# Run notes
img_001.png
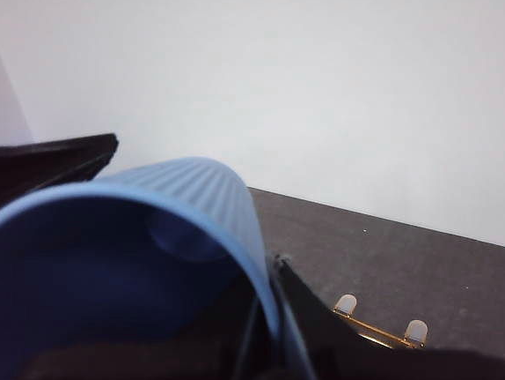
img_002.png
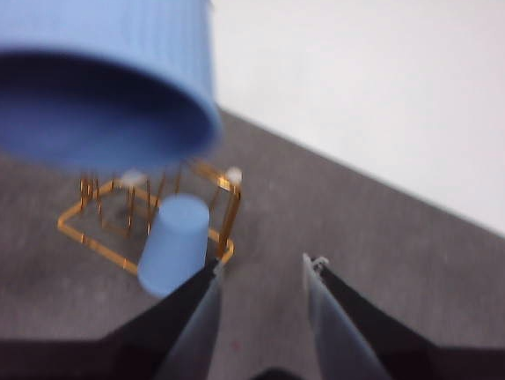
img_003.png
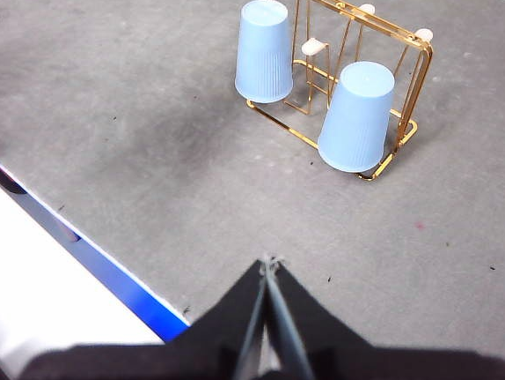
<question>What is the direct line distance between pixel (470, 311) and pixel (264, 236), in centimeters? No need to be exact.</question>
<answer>24</answer>
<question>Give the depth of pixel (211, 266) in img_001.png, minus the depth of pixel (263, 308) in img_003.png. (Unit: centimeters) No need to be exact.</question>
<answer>9</answer>
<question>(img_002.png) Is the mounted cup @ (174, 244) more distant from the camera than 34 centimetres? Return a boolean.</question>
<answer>true</answer>
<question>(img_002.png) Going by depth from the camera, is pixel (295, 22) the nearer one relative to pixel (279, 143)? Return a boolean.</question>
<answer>true</answer>
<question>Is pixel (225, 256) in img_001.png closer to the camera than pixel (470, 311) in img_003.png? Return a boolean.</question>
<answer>true</answer>
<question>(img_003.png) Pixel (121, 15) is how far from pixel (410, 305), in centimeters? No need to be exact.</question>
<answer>67</answer>
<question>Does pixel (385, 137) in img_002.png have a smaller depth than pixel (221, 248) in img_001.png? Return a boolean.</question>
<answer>false</answer>
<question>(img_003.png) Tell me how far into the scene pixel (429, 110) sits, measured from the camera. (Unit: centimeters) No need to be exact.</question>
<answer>57</answer>
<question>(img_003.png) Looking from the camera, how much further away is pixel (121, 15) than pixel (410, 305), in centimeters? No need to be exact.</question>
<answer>30</answer>
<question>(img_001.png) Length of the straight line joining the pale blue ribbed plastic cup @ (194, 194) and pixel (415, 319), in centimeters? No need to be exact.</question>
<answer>58</answer>
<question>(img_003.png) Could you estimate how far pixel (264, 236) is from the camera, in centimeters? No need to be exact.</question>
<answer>48</answer>
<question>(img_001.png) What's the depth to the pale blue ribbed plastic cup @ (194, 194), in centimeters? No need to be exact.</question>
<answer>11</answer>
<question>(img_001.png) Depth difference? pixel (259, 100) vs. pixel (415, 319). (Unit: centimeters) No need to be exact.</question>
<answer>25</answer>
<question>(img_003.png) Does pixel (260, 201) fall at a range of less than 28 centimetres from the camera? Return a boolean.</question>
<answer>false</answer>
